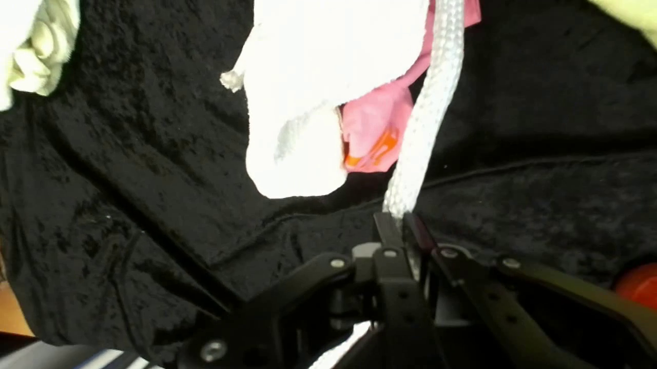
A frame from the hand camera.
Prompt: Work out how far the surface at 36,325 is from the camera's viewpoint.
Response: 24.2 in

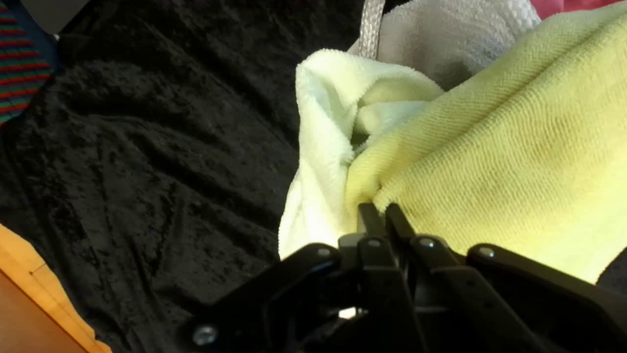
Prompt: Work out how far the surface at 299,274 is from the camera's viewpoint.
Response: 4.2 in

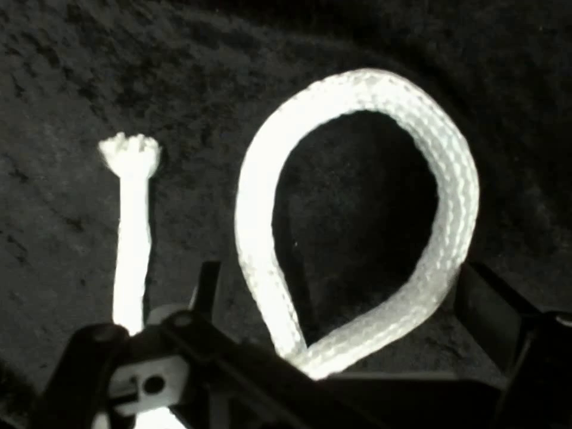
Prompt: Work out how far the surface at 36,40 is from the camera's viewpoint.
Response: 6.7 in

